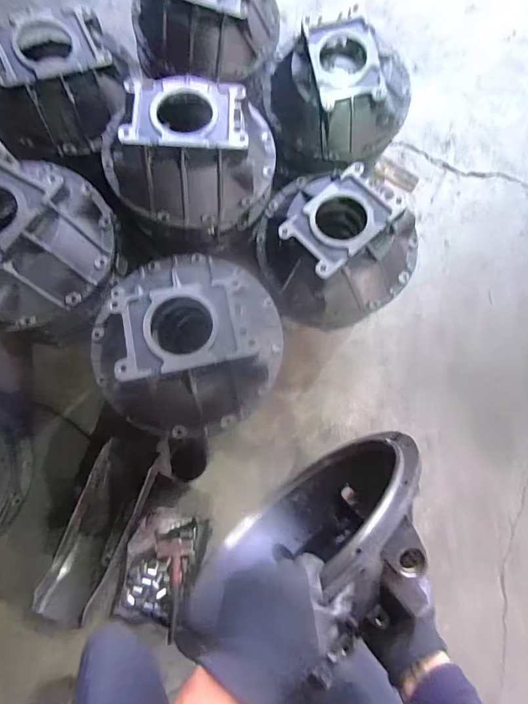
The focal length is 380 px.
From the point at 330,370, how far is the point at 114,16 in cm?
156.8

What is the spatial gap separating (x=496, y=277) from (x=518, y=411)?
1.448 feet

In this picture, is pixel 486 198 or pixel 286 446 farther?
pixel 486 198

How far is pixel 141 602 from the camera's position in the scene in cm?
106.0

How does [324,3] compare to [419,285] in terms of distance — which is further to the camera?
[324,3]

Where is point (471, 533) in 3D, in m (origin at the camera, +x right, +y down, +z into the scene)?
(0.614, 0.536, 1.129)

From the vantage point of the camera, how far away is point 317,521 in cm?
65.6

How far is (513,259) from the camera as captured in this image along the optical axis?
4.194 ft

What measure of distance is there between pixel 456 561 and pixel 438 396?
0.482m

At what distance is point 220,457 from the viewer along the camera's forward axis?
3.758ft

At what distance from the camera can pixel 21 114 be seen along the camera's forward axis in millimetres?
913

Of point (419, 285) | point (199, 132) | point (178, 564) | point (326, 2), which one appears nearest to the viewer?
point (199, 132)

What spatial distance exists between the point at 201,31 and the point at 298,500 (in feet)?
3.607

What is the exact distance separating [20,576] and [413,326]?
1.408 meters

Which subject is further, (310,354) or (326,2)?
(326,2)

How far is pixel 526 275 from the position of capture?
4.156 ft

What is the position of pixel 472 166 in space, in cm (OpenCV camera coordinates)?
(74.6, -66.1, 135.7)

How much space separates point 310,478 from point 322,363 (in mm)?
565

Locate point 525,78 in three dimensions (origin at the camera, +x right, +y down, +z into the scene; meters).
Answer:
(0.952, -0.995, 1.377)

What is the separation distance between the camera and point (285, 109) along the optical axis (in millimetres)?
951

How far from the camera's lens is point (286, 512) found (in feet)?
2.237

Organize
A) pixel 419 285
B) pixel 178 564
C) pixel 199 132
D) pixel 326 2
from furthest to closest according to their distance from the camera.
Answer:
pixel 326 2
pixel 419 285
pixel 178 564
pixel 199 132

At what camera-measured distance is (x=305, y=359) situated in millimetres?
1184
